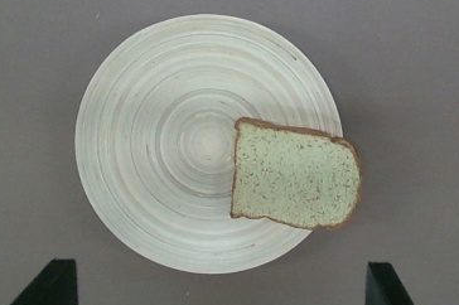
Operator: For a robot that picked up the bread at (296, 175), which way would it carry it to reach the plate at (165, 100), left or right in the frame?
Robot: Left
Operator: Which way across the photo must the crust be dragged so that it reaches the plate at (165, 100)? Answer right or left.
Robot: Left
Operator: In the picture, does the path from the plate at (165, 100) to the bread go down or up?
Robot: Down
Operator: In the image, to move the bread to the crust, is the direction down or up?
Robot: Up
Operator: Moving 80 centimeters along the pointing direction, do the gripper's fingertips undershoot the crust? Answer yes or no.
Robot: No
